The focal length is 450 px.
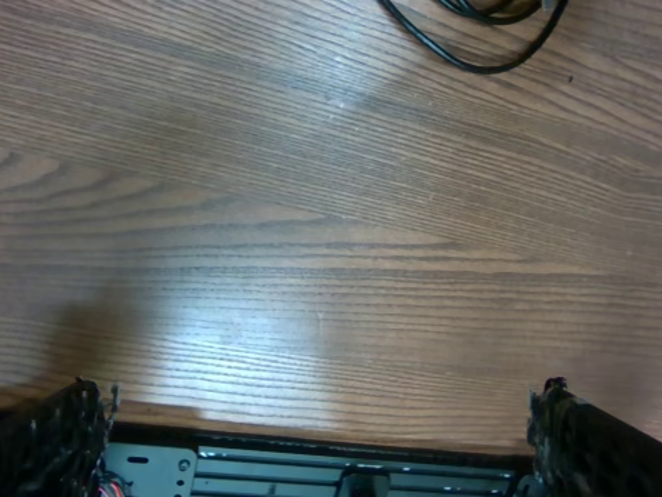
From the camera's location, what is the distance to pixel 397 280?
364 millimetres

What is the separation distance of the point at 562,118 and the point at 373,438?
0.32 m

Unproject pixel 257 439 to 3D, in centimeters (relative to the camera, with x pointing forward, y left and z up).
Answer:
(38.8, 6.4, -16.6)

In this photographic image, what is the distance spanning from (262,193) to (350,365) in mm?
166

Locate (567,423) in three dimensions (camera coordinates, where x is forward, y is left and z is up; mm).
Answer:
(86, -46, -34)

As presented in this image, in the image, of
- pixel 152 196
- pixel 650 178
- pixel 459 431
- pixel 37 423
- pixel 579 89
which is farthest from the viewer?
pixel 459 431

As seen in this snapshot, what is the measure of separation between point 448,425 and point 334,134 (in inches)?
11.49

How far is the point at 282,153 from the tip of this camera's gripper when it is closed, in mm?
244

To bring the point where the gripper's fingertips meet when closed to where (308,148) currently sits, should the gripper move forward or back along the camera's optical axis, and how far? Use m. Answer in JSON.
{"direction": "forward", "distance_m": 0.222}

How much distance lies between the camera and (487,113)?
331 millimetres

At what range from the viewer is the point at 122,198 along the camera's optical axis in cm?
30.8

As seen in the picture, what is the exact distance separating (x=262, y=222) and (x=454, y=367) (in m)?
0.22

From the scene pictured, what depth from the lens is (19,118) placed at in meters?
0.28

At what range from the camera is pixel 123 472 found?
0.35m

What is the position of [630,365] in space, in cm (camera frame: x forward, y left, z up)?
(43.8, -29.4, -11.4)

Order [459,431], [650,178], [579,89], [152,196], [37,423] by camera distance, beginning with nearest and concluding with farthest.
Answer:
[37,423]
[152,196]
[579,89]
[650,178]
[459,431]

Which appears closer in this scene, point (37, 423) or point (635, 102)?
point (37, 423)

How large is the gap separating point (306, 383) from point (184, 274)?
0.459 ft

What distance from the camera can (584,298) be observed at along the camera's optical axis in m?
0.40

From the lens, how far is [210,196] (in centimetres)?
31.7

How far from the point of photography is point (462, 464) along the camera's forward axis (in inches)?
16.74

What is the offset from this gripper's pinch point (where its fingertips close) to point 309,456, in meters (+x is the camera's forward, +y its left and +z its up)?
(0.292, 0.017, -0.146)

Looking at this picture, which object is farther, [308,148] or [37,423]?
[308,148]

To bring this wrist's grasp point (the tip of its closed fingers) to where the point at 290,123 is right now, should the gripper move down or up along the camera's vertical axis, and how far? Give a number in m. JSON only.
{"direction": "up", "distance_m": 0.120}

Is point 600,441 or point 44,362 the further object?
point 44,362

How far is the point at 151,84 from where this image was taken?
28.7cm
